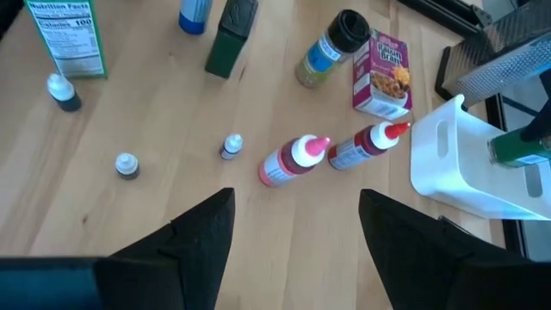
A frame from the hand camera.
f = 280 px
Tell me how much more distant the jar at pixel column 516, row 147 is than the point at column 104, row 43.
3.6 inches
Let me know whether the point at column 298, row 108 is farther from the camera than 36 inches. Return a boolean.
false
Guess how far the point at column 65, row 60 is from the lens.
9.8 inches
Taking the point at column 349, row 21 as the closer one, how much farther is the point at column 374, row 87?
3.0 inches
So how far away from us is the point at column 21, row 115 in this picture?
10.2 inches
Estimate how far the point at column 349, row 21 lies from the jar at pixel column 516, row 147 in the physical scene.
12.2 inches
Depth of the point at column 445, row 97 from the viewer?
19.8 inches
